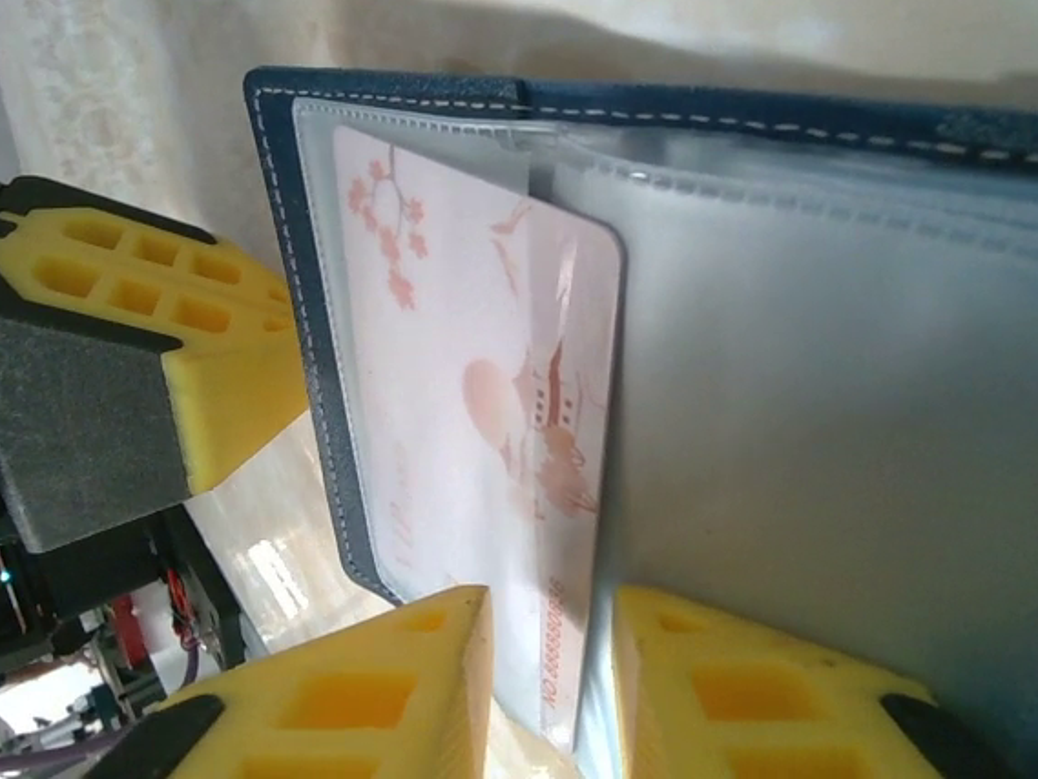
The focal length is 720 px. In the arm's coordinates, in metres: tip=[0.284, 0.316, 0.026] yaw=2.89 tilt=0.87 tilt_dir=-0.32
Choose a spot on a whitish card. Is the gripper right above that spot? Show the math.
Whitish card: pixel (487, 451)
Where the gripper would land: (586, 600)
Gap right in the image ≈ -0.019 m
Gap up in the image ≈ 0.015 m
Image right, in the arm's axes = (cos(yaw), sin(yaw)) = (cos(2.89), sin(2.89)) = (-0.969, 0.249)
Image up, in the arm's axes = (-sin(yaw), cos(yaw)) = (-0.249, -0.969)
Move = gap right * image right + gap up * image up = -0.019 * (-0.969, 0.249) + 0.015 * (-0.249, -0.969) = (0.015, -0.019) m
New position = tip + move = (0.284, 0.316) + (0.015, -0.019) = (0.299, 0.297) m
Distance to move = sqrt(0.015^2 + (-0.019)^2) = 0.024 m
Lined up (within 0.02 m)? 0.024 >= 0.02, so no
